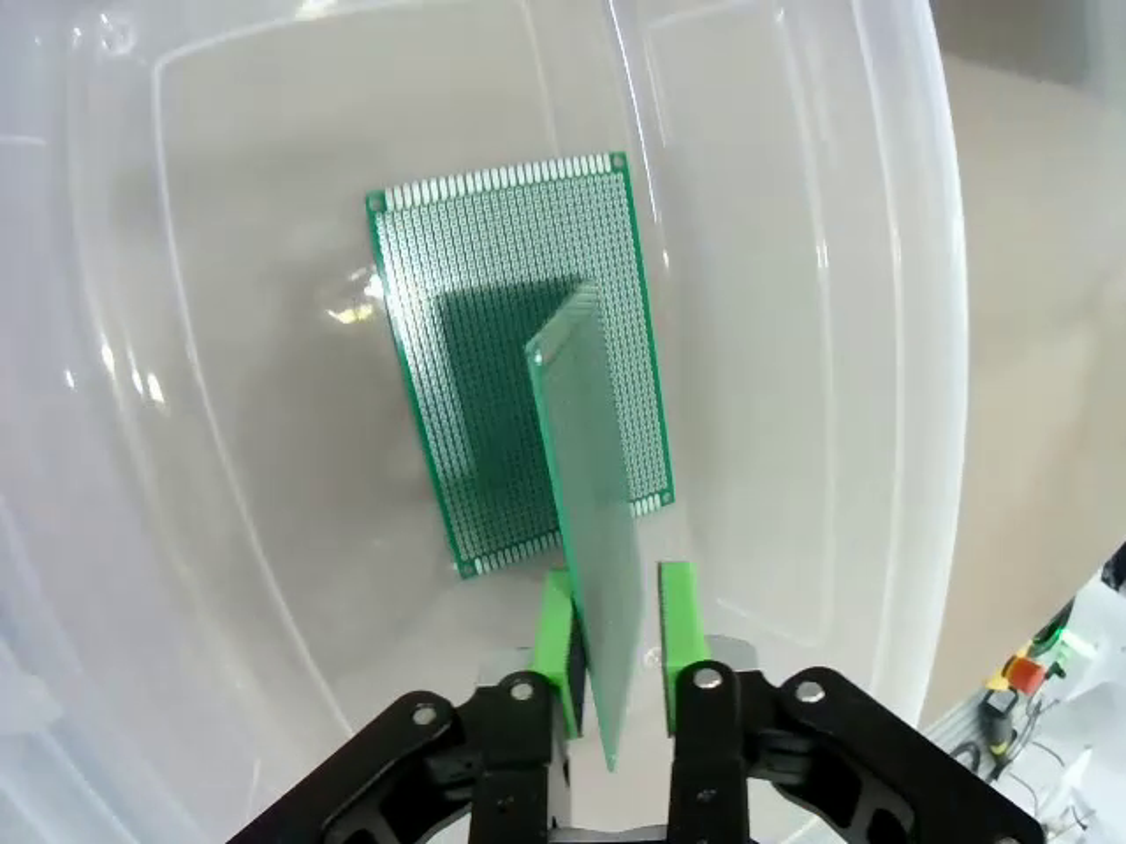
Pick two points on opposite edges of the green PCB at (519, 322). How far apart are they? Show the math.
True size ~ 12.2 cm
Opposite edges: (494, 168), (556, 543)
Size in pixels = sqrt((556 - 494)**2 + (543 - 168)**2) = 380 px
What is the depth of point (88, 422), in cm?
14.9
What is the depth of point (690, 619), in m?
0.121
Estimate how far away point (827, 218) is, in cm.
14.2
